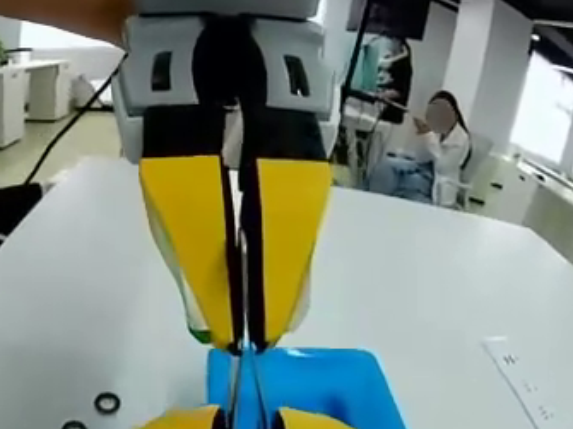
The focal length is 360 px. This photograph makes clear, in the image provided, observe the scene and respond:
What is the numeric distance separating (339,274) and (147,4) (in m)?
0.377

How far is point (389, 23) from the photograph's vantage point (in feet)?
5.208

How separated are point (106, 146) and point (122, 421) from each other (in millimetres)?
3188

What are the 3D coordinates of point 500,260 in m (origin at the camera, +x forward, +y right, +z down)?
(0.620, 0.423, 0.080)

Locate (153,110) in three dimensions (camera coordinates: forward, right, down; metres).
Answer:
(0.100, -0.039, -0.032)

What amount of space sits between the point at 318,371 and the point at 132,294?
190 mm

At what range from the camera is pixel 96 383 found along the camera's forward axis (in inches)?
8.56

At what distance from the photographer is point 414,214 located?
2.375 feet

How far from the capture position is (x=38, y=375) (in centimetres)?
20.3

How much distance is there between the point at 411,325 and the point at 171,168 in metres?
0.360

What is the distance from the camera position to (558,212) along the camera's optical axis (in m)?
2.381

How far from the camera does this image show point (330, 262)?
0.463 metres

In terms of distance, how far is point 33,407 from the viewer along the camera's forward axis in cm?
17.8

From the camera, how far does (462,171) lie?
2.155m

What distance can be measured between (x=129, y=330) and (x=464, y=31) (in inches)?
183.68

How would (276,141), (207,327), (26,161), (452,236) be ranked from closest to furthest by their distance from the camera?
1. (207,327)
2. (276,141)
3. (452,236)
4. (26,161)

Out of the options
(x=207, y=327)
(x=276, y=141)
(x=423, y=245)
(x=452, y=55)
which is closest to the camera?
(x=207, y=327)

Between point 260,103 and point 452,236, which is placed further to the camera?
point 452,236

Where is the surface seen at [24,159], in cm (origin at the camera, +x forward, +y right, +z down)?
(234.5, -208.1, -49.7)

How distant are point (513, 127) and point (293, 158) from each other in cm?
476.0

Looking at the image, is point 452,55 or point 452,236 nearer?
point 452,236

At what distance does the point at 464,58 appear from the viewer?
3.643 m

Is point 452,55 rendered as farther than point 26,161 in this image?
Yes
